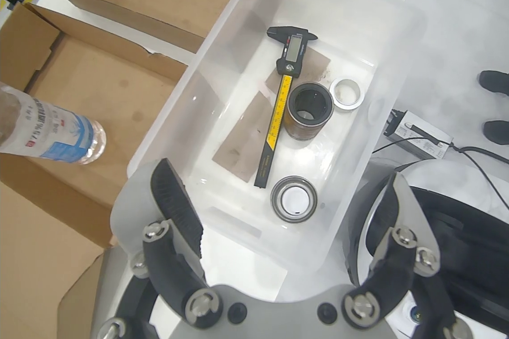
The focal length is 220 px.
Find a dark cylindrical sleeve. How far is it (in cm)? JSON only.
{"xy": [309, 108], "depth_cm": 28.5}
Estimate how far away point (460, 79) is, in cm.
107.0
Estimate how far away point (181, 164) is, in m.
0.272
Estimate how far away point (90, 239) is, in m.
0.215
